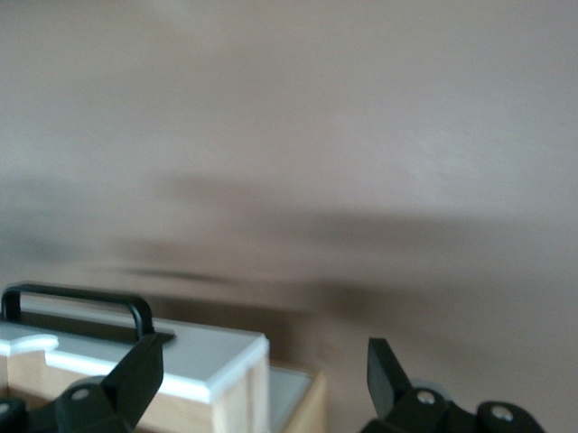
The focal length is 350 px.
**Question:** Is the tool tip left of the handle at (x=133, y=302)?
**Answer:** no

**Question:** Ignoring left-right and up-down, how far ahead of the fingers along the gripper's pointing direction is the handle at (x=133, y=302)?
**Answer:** 10cm from the fingertips.

